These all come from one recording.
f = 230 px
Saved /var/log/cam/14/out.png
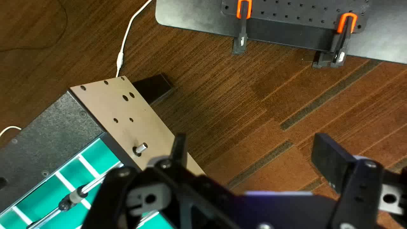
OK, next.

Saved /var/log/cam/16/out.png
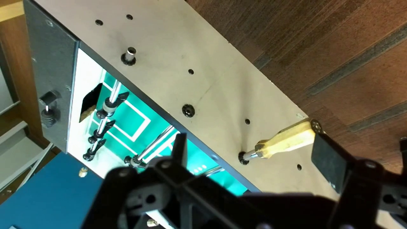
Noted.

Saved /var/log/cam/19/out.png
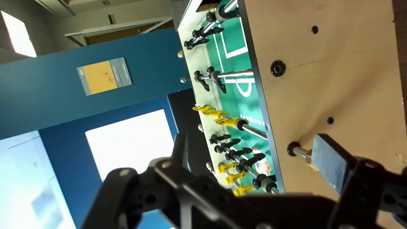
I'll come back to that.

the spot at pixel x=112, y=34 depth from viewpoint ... 3.80 metres
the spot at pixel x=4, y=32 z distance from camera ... 2.87 metres
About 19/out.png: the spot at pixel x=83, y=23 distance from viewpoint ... 4.27 metres
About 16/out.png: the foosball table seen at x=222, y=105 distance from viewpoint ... 0.51 metres
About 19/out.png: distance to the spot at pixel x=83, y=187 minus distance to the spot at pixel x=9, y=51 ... 0.72 metres
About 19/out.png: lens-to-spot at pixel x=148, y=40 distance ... 1.84 metres
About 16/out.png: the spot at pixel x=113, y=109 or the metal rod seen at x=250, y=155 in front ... The metal rod seen at x=250, y=155
